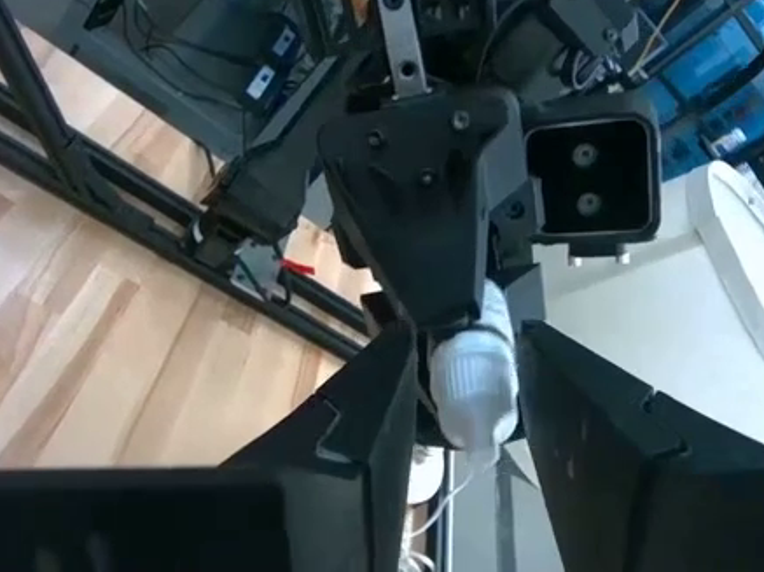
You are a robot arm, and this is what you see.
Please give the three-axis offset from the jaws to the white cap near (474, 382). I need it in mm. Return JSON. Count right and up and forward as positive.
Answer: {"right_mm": 0, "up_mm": -5, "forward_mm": -3}
